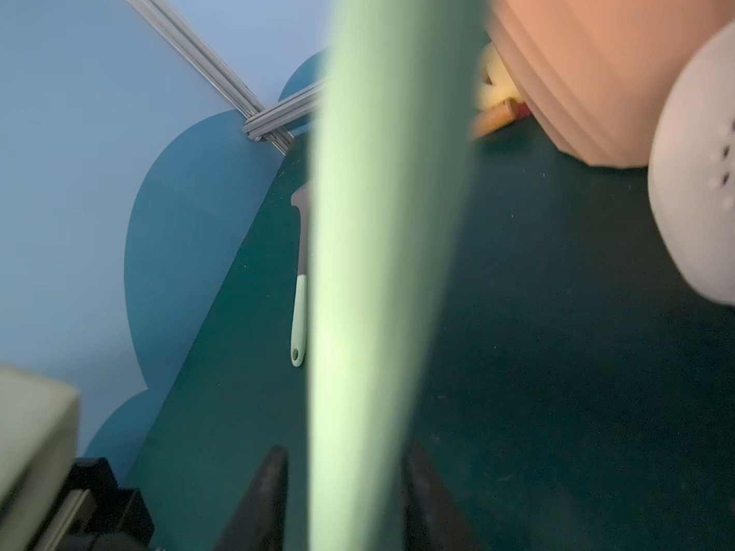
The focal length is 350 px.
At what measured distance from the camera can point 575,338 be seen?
0.901 feet

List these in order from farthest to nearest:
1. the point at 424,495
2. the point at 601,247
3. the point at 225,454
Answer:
the point at 225,454, the point at 601,247, the point at 424,495

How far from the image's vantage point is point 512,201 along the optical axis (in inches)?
14.10

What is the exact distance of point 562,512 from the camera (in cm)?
23.5

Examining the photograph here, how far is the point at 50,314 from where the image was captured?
50.1 cm

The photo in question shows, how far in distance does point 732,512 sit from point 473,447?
131 mm

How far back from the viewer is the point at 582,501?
9.17 inches

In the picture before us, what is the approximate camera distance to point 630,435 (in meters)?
0.235

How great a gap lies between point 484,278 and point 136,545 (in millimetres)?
307

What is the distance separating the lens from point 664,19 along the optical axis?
21.0 cm

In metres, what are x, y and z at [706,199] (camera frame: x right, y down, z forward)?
(0.157, -0.033, 0.179)

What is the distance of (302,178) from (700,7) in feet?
1.779

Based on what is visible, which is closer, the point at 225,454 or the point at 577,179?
the point at 577,179

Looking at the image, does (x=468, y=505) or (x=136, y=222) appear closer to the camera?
(x=468, y=505)

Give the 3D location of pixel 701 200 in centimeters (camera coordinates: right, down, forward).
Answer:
(15.6, -3.3, 18.1)

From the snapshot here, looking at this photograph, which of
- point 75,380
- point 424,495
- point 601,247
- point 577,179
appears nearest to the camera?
point 424,495

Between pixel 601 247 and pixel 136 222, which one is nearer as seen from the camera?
pixel 601 247

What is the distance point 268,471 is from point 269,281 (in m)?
0.490

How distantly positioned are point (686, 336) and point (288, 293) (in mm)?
413

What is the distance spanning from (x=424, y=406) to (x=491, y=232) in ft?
0.551

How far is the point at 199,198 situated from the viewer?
2.161 ft

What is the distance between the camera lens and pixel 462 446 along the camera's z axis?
0.284 m

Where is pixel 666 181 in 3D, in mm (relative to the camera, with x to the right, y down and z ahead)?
(153, -45, 196)
